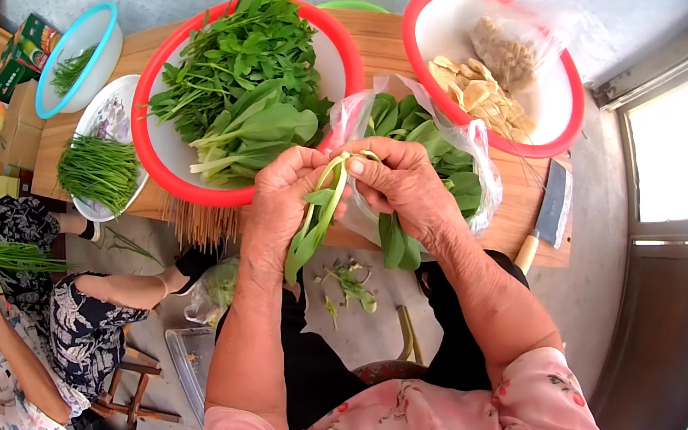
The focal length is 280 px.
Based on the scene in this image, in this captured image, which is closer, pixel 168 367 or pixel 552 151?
pixel 552 151

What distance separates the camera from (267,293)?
0.26 metres

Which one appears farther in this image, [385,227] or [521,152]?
[521,152]

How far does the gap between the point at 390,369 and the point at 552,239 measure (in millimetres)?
399

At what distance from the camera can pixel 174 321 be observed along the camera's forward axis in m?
0.75

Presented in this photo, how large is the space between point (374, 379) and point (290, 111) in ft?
1.52

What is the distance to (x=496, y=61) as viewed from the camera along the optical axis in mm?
434

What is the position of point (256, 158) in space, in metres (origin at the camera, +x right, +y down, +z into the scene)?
(-0.113, -0.073, 0.348)

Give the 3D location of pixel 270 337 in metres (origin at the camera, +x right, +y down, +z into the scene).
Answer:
(-0.074, 0.125, 0.261)

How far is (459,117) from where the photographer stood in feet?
1.16

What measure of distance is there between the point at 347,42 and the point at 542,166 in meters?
0.43

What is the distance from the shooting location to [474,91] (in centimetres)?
39.4

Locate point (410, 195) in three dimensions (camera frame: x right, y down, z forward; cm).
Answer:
(5.6, -1.6, 23.3)

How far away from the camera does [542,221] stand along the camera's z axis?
44.5 cm

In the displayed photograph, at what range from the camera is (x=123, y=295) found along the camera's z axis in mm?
378

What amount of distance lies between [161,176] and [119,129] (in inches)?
13.22

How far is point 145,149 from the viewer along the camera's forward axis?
342mm

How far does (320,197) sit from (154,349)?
0.93 meters

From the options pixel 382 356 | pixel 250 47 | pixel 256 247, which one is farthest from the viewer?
pixel 382 356

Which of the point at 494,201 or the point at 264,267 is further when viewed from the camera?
the point at 494,201

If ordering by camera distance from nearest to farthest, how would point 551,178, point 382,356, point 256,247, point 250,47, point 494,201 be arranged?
point 256,247
point 494,201
point 250,47
point 551,178
point 382,356

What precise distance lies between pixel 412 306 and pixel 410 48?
2.053 feet

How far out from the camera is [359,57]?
37.3cm
